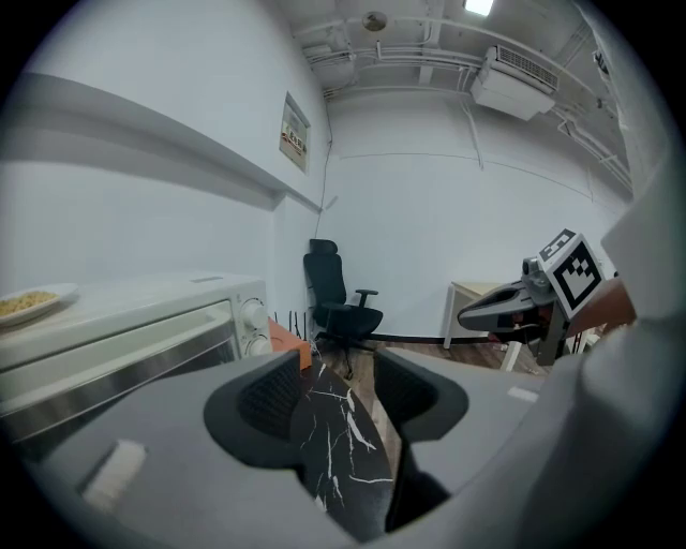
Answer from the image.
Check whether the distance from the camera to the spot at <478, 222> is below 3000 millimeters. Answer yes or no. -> yes
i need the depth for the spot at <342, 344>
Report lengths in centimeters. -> 159.8 centimeters
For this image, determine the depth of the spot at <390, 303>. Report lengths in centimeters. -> 170.1 centimeters
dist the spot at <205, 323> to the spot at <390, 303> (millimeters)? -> 1734 millimeters
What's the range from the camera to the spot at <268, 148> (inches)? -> 29.0 inches
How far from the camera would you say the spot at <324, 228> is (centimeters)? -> 176.5 centimeters
